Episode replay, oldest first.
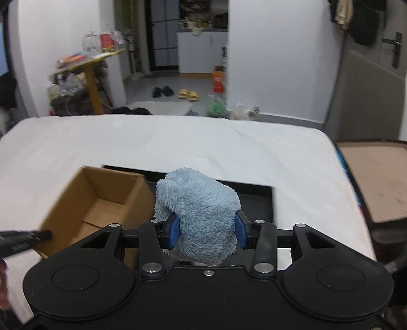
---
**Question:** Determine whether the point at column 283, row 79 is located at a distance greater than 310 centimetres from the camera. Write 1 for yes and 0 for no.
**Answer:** 0

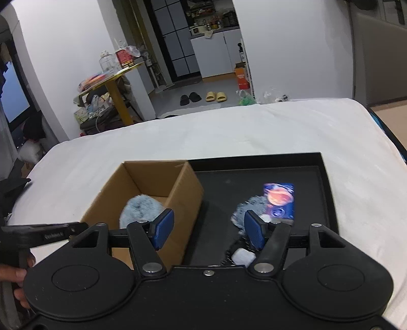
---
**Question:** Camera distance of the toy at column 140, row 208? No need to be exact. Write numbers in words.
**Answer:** Twenty-eight centimetres

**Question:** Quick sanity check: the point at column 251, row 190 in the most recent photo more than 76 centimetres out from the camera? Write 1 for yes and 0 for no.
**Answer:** 0

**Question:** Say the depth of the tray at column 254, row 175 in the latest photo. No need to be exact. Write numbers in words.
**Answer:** Thirty-seven centimetres

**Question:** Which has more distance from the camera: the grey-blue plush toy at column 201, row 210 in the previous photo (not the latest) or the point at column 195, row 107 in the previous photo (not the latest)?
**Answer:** The point at column 195, row 107 in the previous photo (not the latest)

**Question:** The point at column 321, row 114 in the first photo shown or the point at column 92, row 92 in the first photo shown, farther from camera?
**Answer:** The point at column 321, row 114 in the first photo shown

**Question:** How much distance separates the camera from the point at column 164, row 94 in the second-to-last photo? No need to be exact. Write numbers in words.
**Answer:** One hundred ninety-nine centimetres

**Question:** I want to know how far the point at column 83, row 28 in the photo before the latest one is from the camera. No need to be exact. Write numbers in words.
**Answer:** One hundred nine centimetres

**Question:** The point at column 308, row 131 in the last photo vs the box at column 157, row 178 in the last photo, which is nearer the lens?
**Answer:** The box at column 157, row 178 in the last photo

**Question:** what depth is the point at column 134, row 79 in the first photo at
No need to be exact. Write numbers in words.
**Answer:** Two hundred sixty-four centimetres

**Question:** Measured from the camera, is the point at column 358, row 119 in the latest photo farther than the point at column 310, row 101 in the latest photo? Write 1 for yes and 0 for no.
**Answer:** 0

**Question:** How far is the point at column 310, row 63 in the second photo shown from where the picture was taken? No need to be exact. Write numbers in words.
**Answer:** One hundred fourteen centimetres

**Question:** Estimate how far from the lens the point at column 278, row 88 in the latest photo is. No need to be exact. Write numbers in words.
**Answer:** One hundred thirty-five centimetres

